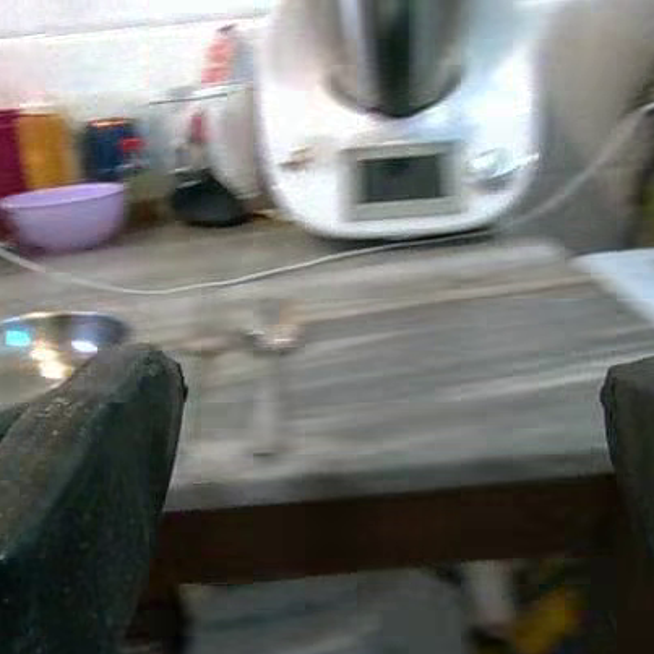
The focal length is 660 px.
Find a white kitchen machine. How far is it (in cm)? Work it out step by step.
Position in the image: (398, 93)
Edge pixels: (257, 112), (541, 112)
Apparent size = 541 - 257 = 284 px
Actual size ~ 31.4 cm
Distance = focal length * actual size / apparent size = 660 * 31.4 / 284 = 73.0 cm
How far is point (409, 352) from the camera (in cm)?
44.6
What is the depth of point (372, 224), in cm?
68.7
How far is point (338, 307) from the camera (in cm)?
54.3
